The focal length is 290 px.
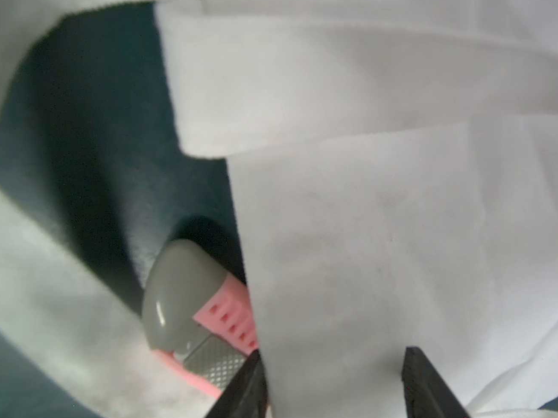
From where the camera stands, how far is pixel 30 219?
0.095 m

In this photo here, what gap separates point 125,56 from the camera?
87 millimetres

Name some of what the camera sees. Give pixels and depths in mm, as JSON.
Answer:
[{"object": "pink-and-grey knife", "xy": [188, 303], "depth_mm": 99}]

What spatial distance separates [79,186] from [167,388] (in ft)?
0.232

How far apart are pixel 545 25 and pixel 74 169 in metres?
0.191

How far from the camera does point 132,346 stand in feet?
0.356

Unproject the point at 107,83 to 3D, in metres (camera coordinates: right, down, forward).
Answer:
(-0.047, -0.033, 0.089)

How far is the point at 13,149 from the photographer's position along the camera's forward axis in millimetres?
90

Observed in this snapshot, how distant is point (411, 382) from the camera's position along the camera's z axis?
0.268 ft

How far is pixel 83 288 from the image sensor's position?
102 millimetres

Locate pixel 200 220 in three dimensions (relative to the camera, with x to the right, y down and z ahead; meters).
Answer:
(-0.026, 0.004, 0.107)

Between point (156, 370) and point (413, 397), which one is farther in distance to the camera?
point (156, 370)

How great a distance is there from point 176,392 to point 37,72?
10.1cm

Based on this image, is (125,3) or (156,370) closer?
(125,3)

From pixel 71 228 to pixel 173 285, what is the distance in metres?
0.034

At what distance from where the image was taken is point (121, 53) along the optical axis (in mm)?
87

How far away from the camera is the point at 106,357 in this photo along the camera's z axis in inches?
4.22
